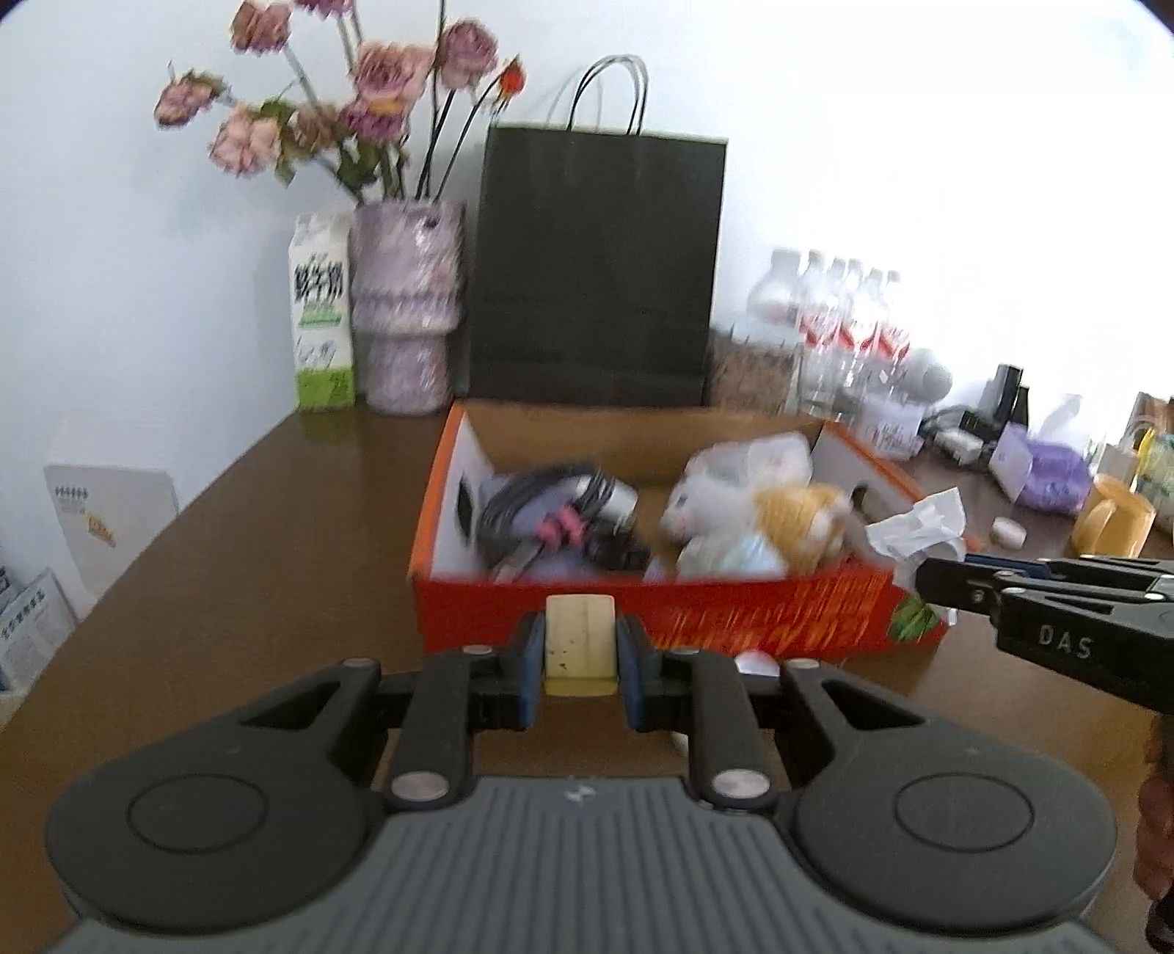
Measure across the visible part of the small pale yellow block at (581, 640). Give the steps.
Actual size ≈ 2.5 cm
Endpoints: (581, 594), (581, 696)
Size in pixels = 696 - 594 = 102 px
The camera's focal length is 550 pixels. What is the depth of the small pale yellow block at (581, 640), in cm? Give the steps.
Depth = focal length * actual size / size in pixels = 550 * 2.5 / 102 = 13.5 cm
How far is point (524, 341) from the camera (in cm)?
57.2
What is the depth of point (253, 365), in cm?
67.7
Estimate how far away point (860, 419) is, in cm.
59.1
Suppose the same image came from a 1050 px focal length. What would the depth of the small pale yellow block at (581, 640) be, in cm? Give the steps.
Depth = focal length * actual size / size in pixels = 1050 * 2.5 / 102 = 25.7 cm
